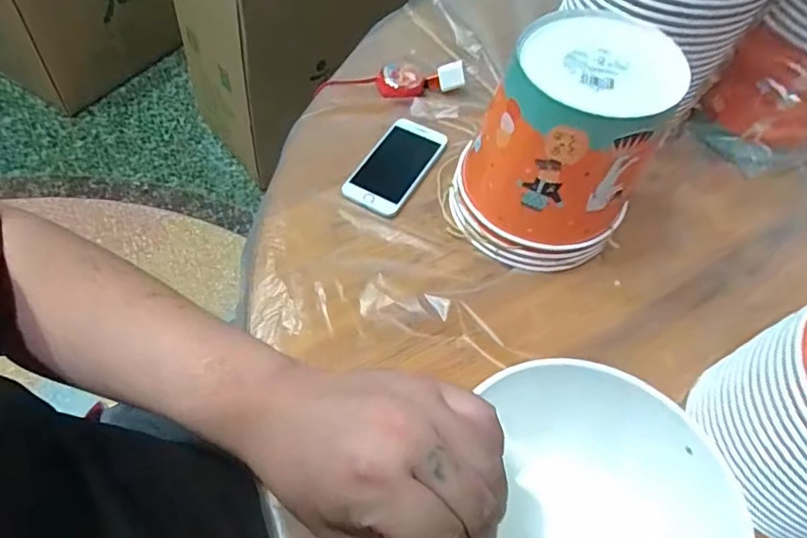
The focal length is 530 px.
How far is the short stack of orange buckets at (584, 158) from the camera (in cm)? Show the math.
Opposite edges: (625, 17), (502, 263)
True size across the line of sight ≈ 24.6 cm
Size in the image = √((625 − 502)² + (263 − 17)²) = 275 px
Depth = focal length × true size / size in the image = 530 × 24.6 / 275 = 47.4 cm
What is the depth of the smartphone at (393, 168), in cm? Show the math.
Opposite edges: (424, 127), (364, 208)
True size across the line of sight ≈ 11.0 cm
Size in the image = √((424 − 364)² + (208 − 127)²) = 101 px
Depth = focal length × true size / size in the image = 530 × 11.0 / 101 = 57.7 cm
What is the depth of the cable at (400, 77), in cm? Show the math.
Opposite edges: (317, 90), (465, 76)
True size across the line of sight ≈ 17.4 cm
Size in the image = √((465 − 317)² + (90 − 76)²) = 149 px
Depth = focal length × true size / size in the image = 530 × 17.4 / 149 = 61.9 cm
